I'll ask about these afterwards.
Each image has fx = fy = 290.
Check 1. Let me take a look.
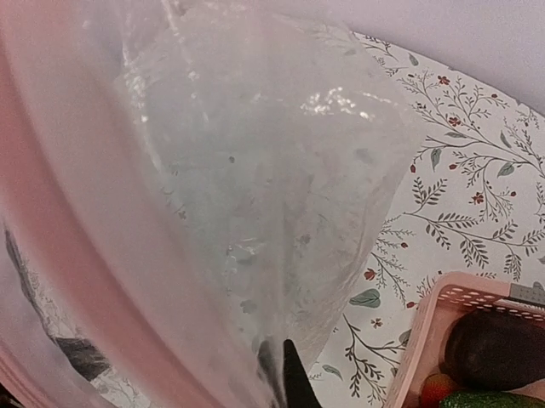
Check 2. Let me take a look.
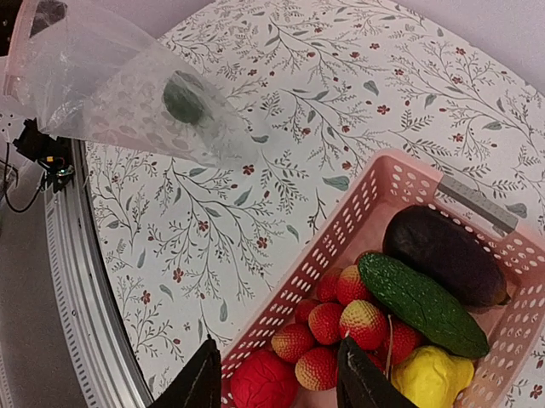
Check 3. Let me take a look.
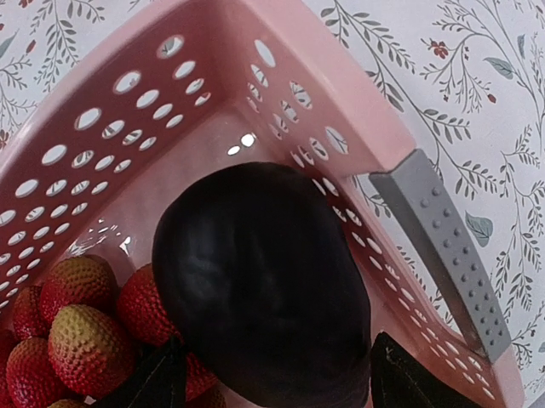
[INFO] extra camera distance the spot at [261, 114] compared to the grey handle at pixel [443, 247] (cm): 5
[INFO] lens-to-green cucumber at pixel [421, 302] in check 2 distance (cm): 19
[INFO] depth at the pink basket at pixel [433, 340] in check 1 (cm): 23
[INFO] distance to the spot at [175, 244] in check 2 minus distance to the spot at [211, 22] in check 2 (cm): -22
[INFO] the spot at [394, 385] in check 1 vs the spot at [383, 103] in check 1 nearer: spot at [394, 385] in check 1
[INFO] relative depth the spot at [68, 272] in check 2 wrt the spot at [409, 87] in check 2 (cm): 7
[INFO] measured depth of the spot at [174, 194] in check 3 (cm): 14
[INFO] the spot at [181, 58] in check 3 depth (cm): 8
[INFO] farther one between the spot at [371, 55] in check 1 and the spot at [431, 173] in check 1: spot at [371, 55] in check 1
